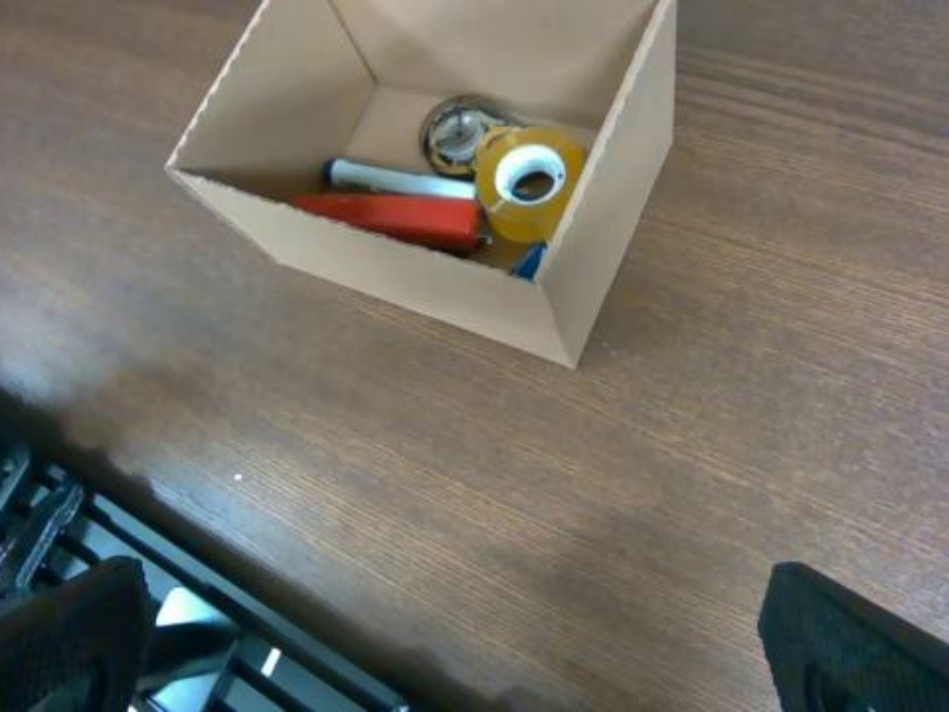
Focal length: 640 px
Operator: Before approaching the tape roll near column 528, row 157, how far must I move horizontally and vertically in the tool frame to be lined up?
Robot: right 3.3 cm / up 2.7 cm
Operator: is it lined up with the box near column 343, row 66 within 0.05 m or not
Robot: no
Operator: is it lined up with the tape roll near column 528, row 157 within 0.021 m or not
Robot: no
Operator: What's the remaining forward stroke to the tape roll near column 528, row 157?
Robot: ~26.0 cm
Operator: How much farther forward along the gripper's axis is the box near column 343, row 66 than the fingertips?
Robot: ~33.0 cm
